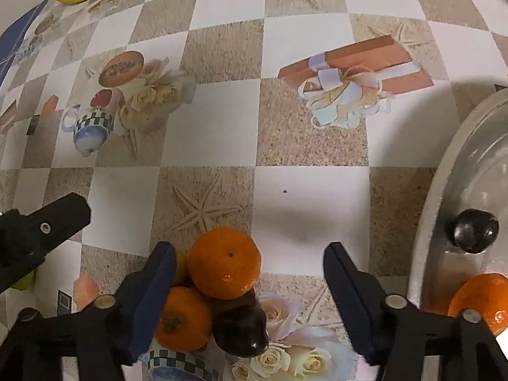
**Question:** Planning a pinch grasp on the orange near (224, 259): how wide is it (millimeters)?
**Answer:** roughly 36 mm

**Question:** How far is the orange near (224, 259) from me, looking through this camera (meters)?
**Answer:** roughly 0.129 m

